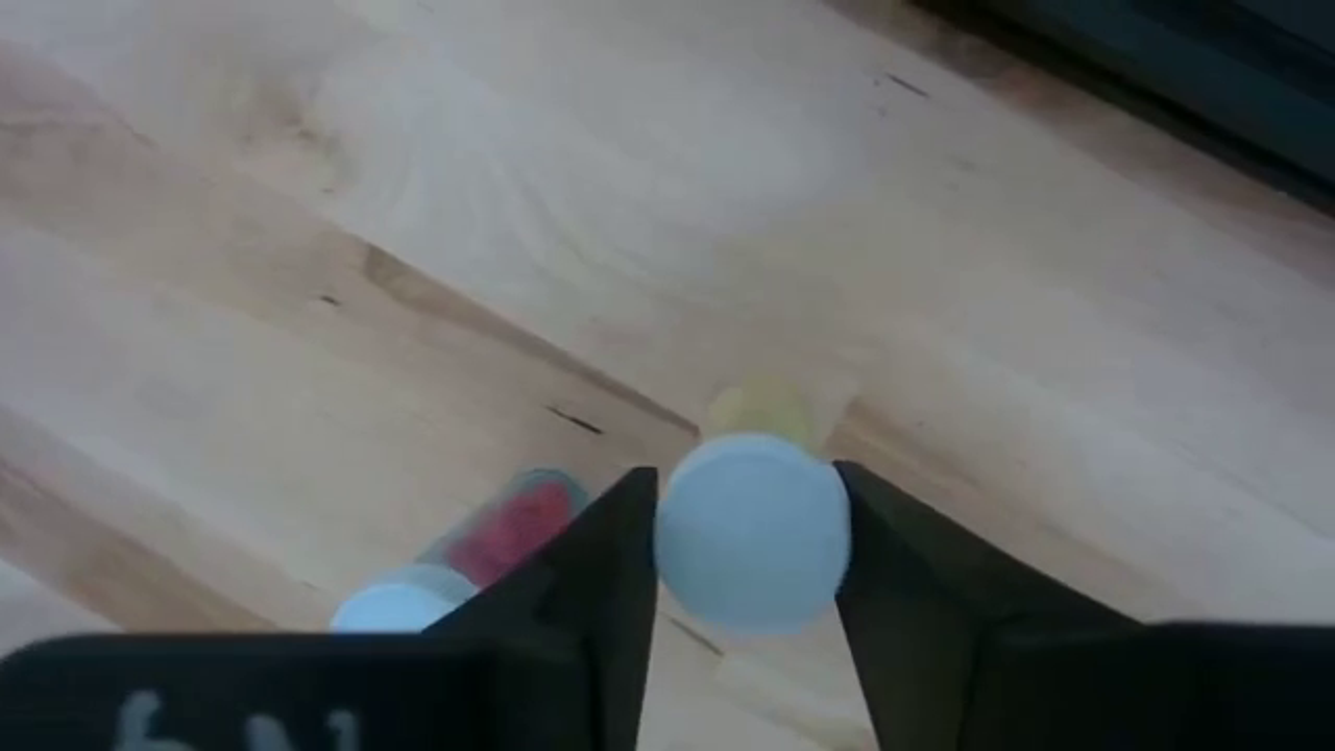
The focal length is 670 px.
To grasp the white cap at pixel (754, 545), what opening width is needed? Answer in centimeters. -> 2.5
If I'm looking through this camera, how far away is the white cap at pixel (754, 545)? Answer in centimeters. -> 8.6
